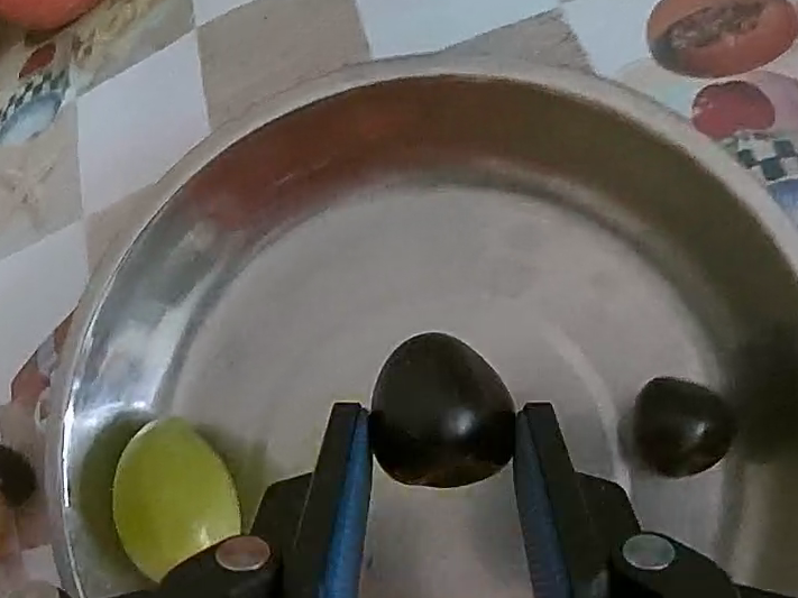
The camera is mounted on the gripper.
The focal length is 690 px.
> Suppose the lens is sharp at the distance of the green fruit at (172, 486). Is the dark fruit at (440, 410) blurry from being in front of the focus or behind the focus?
In front of the focus.
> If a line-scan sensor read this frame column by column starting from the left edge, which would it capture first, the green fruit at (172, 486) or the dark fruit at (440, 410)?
The green fruit.
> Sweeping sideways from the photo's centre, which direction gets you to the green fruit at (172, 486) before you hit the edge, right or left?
Left.
